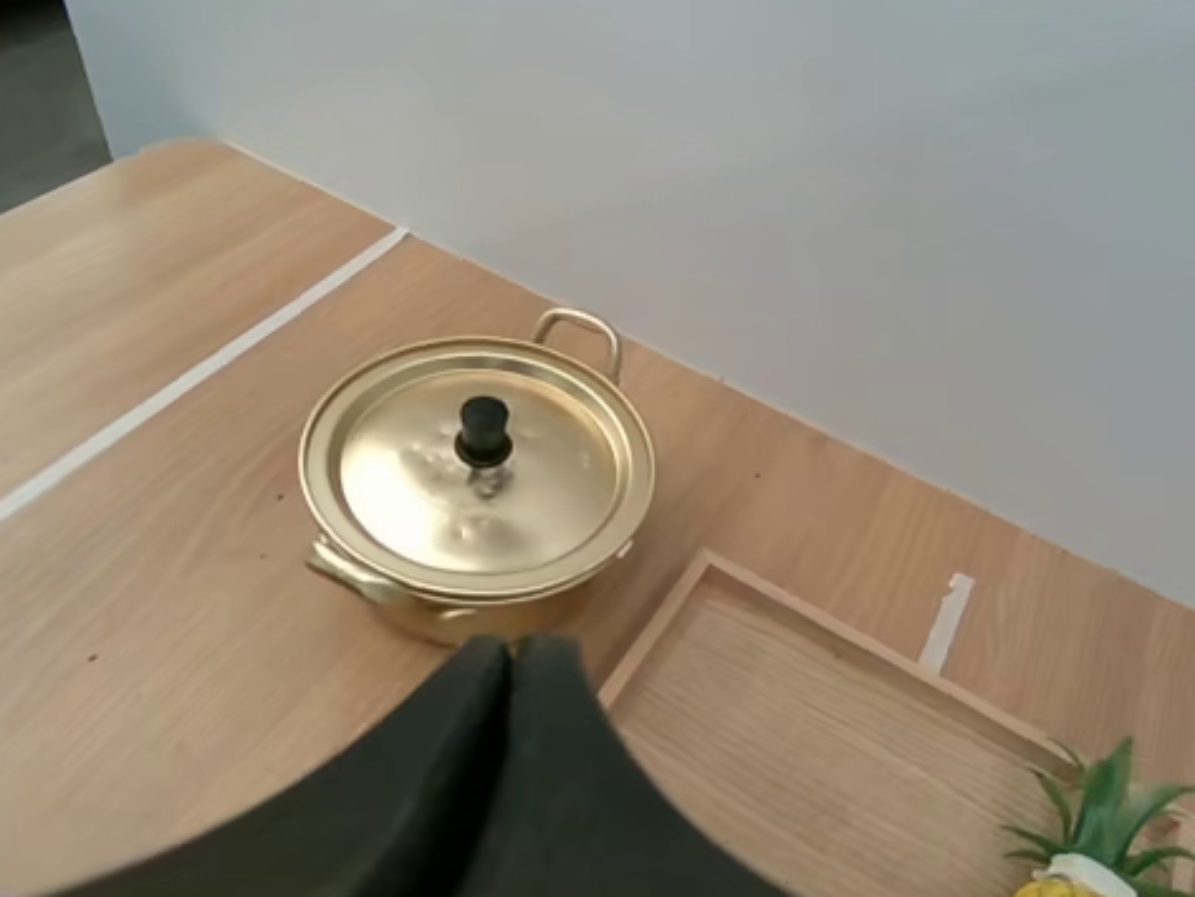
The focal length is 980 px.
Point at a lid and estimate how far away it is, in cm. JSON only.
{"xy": [476, 468], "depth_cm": 46.5}
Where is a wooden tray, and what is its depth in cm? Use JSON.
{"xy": [834, 764], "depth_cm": 45.3}
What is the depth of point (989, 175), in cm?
48.0
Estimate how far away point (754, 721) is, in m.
0.46
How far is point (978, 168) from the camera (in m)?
0.48
